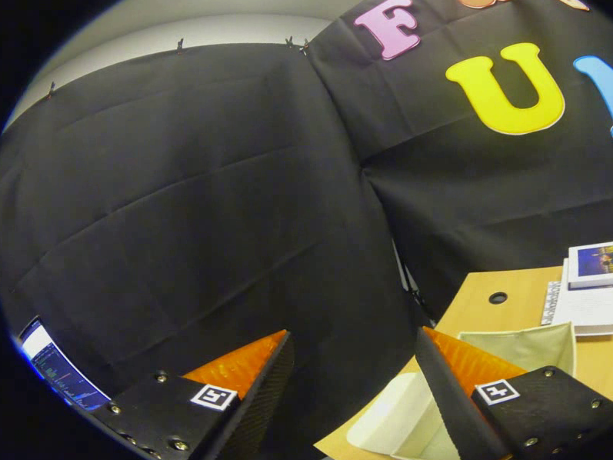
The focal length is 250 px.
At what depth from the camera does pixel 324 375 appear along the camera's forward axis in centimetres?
77.6

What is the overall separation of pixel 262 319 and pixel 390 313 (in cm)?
53.9

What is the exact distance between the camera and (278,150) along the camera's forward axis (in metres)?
0.804

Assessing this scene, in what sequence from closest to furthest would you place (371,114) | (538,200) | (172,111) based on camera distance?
(538,200) < (172,111) < (371,114)

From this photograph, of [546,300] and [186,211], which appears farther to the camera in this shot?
[186,211]

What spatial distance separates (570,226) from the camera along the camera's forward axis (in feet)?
1.387

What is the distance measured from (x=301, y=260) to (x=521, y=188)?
737 millimetres

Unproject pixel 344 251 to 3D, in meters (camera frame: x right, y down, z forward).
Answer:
(0.133, 0.089, 0.887)

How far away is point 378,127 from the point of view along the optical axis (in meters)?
0.848

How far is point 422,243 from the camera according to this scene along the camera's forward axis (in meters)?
0.925

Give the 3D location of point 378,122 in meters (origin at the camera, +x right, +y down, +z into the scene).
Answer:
(0.252, -0.464, 0.837)

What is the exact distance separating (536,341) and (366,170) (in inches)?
35.94

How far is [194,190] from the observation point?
2.207 ft

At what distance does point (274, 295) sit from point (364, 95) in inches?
34.66

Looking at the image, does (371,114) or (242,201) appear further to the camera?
(371,114)

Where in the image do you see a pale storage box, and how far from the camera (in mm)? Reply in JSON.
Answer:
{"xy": [408, 421], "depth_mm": 241}

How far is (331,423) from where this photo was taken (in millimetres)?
738

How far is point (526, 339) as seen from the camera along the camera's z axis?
0.712 feet

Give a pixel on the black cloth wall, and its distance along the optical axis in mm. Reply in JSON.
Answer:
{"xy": [201, 202], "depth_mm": 678}
